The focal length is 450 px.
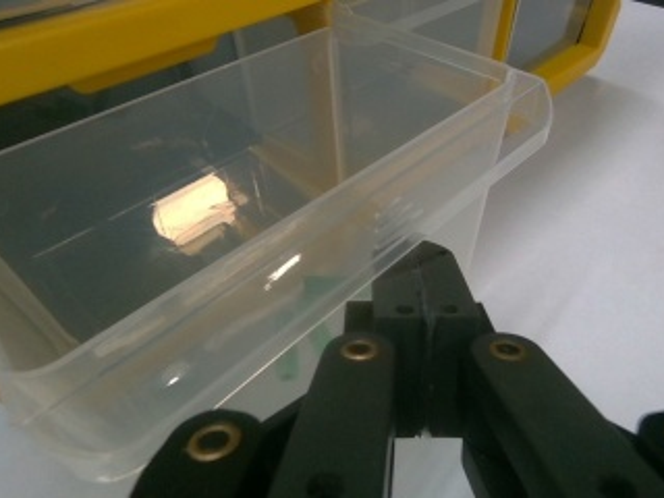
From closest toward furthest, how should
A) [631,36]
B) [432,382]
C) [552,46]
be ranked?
[432,382], [552,46], [631,36]

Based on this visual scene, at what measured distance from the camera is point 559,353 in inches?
6.73

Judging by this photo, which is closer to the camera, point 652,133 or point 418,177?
point 418,177

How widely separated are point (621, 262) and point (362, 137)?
0.455ft

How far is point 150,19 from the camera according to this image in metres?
0.113

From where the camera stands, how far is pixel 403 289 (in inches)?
3.42

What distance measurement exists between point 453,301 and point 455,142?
3.2 cm

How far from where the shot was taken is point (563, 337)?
17.6 cm

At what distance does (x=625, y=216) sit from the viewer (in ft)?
0.726

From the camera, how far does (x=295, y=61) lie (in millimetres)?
153

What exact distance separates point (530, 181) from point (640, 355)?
11.0 centimetres

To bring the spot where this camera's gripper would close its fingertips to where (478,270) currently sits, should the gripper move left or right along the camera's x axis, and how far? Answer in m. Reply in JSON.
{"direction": "right", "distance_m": 0.049}

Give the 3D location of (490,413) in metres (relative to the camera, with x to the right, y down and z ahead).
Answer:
(0.022, 0.023, 0.062)

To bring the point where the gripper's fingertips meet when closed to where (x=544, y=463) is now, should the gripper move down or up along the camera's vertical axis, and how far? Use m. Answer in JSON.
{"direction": "down", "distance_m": 0.016}

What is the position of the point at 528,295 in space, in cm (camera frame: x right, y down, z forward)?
(8.6, 2.0, 19.1)

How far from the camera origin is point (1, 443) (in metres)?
0.161

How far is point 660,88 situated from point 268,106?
31.2cm

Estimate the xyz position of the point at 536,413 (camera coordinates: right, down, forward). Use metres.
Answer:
(0.026, 0.021, 0.055)

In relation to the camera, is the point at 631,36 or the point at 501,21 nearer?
the point at 501,21

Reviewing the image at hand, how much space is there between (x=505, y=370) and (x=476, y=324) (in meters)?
0.014

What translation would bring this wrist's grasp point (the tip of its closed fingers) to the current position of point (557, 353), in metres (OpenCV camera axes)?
(0.071, 0.034, 0.058)

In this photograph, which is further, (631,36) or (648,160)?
(631,36)

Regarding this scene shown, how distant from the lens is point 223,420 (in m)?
0.062

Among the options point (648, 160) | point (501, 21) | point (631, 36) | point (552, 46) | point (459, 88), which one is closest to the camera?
point (459, 88)

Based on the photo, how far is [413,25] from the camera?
0.170 meters

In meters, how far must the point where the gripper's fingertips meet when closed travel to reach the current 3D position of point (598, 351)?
0.110
